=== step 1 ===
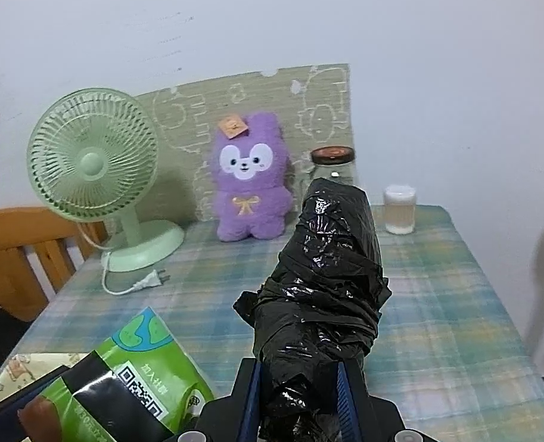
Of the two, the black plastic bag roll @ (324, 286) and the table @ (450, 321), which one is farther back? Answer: the table
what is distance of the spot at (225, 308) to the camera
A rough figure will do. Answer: 476 mm
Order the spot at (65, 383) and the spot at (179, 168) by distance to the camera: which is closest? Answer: the spot at (65, 383)
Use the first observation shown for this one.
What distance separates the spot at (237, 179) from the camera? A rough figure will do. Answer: 613 mm
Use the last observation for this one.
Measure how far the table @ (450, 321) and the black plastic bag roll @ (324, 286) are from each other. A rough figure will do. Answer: 332 mm
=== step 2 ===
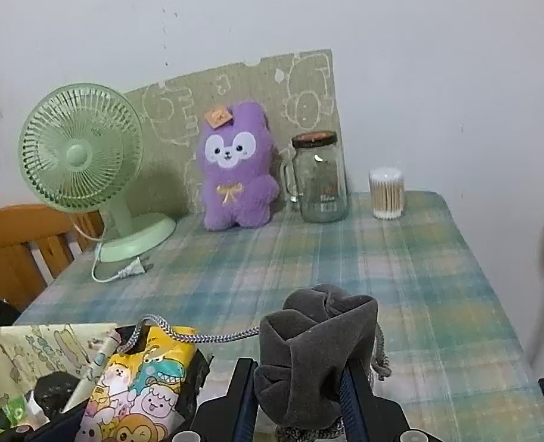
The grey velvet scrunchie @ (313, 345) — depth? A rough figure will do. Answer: 105 mm
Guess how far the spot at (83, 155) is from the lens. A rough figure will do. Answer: 510 mm
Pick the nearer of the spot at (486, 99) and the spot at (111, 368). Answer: the spot at (111, 368)
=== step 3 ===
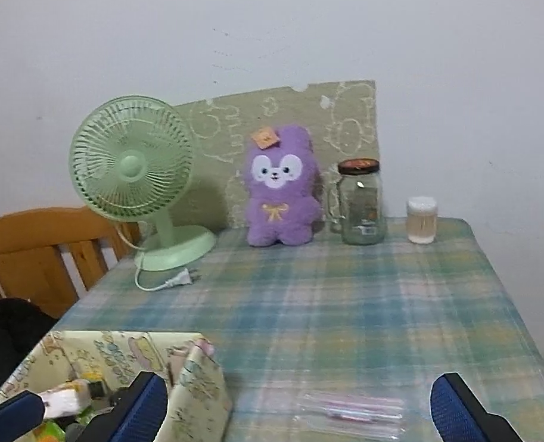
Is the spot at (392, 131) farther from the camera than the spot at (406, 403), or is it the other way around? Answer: the spot at (392, 131)
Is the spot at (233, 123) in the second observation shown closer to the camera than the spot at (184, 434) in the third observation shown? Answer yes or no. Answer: no
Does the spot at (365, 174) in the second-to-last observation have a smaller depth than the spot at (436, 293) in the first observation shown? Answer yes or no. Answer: no
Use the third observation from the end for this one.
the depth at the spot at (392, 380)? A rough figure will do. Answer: 321 mm
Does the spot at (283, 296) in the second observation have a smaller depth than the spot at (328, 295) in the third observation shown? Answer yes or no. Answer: yes
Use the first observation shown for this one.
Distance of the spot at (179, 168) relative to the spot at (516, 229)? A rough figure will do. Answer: 728 mm
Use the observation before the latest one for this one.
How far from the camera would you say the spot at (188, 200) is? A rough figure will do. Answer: 755 mm
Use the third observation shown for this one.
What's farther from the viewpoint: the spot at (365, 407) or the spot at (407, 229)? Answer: the spot at (407, 229)
